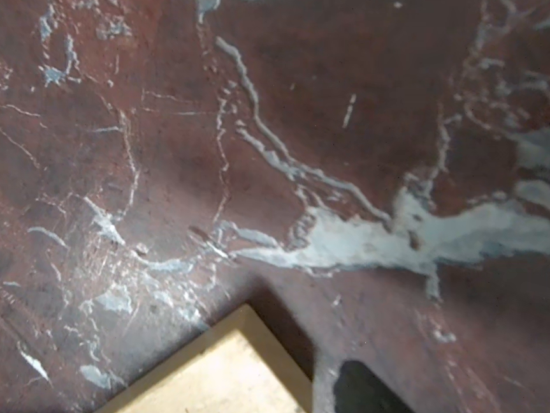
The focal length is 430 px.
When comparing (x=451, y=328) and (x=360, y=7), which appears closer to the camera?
(x=360, y=7)

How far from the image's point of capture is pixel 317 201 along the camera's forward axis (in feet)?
0.421

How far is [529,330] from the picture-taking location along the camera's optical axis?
131mm

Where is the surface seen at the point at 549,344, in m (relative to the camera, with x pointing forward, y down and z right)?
(0.132, 0.029, 0.062)

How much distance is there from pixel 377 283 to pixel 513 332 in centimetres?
3.1

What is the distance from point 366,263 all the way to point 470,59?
0.177 ft

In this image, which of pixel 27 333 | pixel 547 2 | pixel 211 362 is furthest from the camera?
pixel 27 333

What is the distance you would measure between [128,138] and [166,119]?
0.57 inches

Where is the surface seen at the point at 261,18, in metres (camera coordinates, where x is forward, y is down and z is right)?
(0.116, -0.048, -0.004)

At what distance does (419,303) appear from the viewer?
133mm

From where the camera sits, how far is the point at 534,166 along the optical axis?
12.0cm

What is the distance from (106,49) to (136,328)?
8.9cm

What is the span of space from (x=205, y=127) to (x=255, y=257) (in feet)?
0.129

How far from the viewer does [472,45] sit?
11.4 centimetres

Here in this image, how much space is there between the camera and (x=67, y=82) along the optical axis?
127 millimetres

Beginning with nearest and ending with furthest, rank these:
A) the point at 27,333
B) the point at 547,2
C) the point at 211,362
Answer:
the point at 547,2 < the point at 211,362 < the point at 27,333

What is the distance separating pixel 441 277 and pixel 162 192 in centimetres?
7.8

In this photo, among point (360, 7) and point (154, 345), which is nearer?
point (360, 7)

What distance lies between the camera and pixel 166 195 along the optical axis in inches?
5.25

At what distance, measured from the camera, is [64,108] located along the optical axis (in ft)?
0.424

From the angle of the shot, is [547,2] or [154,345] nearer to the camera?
[547,2]

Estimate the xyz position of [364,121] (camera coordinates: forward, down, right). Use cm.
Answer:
(12.1, -2.1, 2.2)

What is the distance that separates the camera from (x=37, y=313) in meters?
0.153
